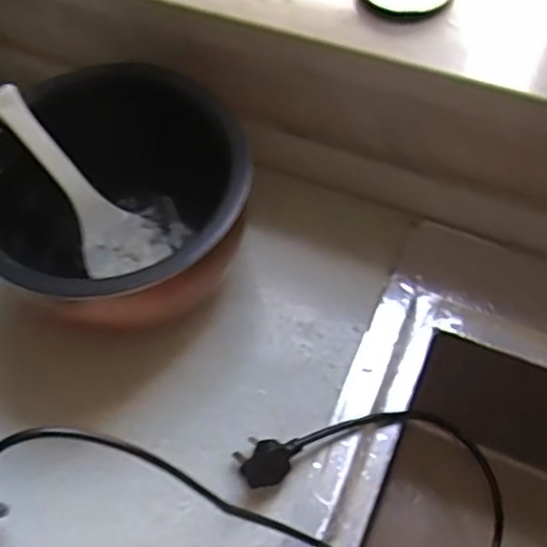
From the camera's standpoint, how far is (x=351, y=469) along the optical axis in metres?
0.490

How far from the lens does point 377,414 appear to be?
510mm

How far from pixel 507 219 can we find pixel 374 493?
255 millimetres

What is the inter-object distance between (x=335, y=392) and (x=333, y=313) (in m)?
0.067

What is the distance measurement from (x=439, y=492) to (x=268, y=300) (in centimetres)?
28.6

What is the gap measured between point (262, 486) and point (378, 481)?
0.089m

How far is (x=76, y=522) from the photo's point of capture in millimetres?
471

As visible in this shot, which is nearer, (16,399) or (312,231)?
(16,399)

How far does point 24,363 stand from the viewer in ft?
1.690

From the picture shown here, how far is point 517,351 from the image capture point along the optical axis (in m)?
0.542

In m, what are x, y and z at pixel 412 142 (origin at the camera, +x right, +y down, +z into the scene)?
(0.114, -0.107, 0.554)

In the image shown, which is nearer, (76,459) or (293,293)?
(76,459)

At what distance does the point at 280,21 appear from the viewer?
19.57 inches

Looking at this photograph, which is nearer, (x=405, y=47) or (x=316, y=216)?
(x=405, y=47)

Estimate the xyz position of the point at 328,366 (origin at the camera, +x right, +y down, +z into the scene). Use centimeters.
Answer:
(4.3, 7.3, 53.1)

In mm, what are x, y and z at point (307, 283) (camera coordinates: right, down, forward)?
(29, 9, 572)

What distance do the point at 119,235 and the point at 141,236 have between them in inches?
0.72

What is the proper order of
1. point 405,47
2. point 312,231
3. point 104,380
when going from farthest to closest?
point 312,231 → point 104,380 → point 405,47

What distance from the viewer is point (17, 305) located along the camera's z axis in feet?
1.709

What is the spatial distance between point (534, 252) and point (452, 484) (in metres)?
0.248

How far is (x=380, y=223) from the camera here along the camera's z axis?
598mm

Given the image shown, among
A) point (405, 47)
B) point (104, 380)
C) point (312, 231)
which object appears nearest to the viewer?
point (405, 47)

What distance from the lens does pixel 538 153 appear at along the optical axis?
506 millimetres
